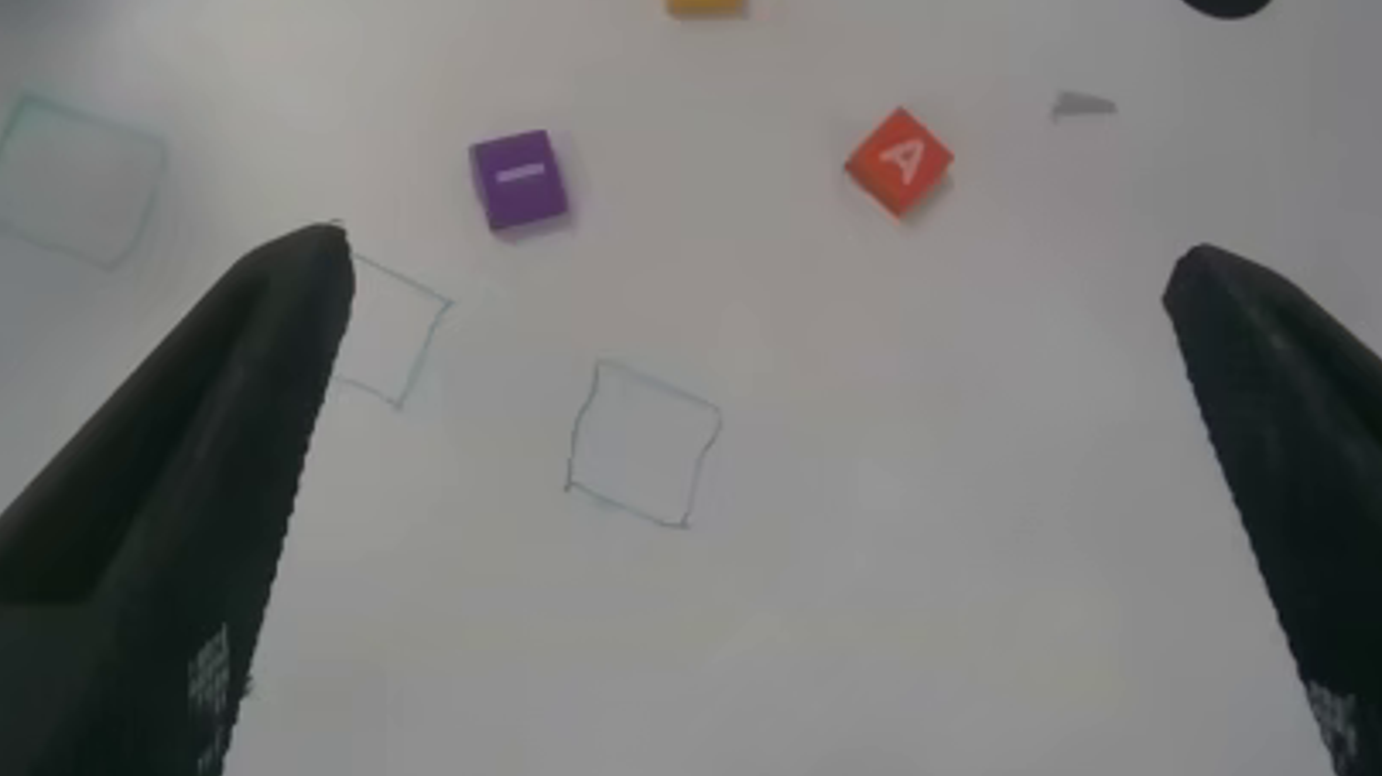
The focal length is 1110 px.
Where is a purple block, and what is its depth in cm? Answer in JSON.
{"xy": [518, 165], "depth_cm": 41.0}
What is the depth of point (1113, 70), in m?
0.474
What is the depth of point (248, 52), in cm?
42.1
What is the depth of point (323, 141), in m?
0.418
